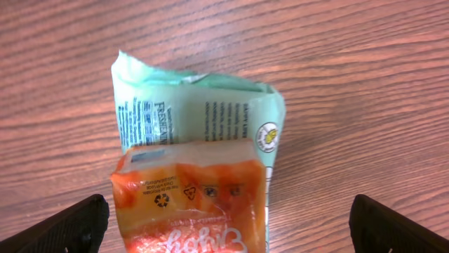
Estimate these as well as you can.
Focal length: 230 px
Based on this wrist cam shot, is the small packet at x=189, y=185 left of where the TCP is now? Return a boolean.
true

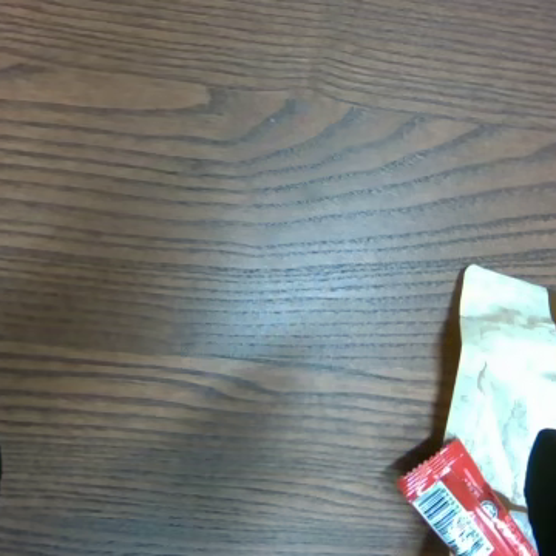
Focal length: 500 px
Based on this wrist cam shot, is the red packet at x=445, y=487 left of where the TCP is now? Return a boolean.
false

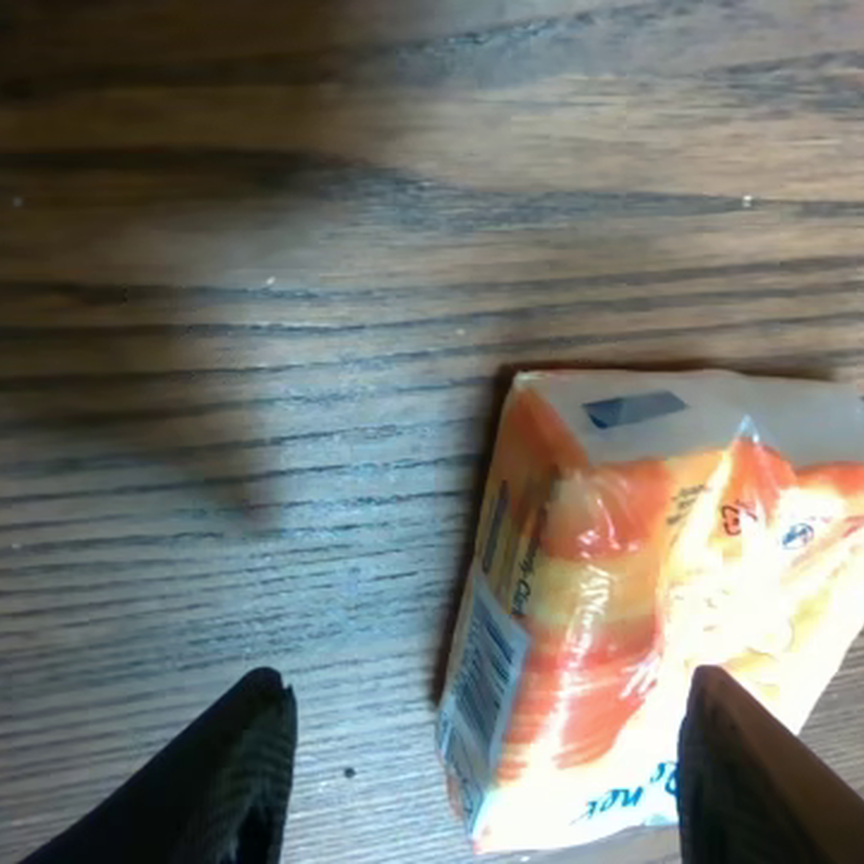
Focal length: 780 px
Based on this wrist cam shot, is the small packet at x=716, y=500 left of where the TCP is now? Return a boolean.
false

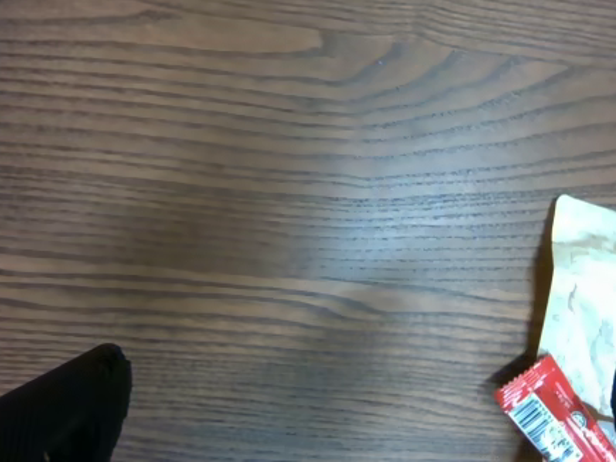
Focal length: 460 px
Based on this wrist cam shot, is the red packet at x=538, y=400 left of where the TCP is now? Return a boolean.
false

